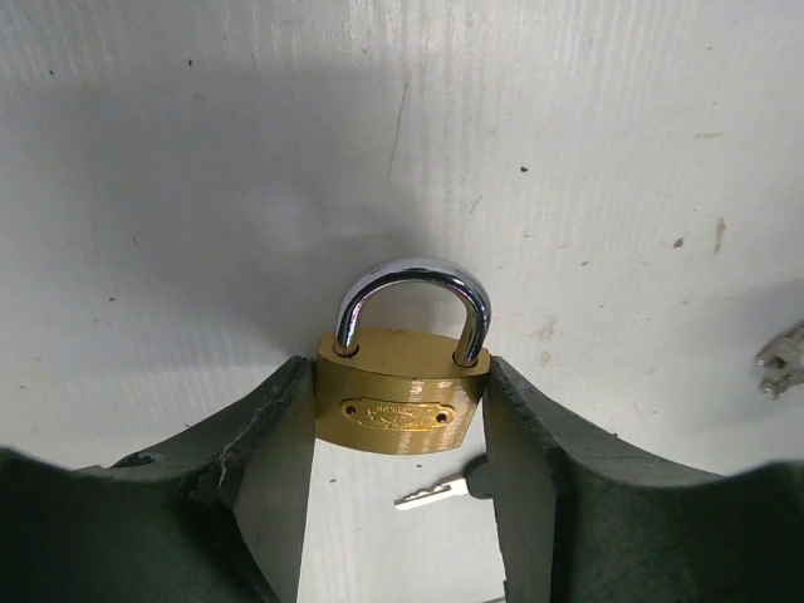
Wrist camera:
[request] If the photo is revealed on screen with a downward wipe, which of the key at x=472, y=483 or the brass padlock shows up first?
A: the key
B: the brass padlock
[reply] B
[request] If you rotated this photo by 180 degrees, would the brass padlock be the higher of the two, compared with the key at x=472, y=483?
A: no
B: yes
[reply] A
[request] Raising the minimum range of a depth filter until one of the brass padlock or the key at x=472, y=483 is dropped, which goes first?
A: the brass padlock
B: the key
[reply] A
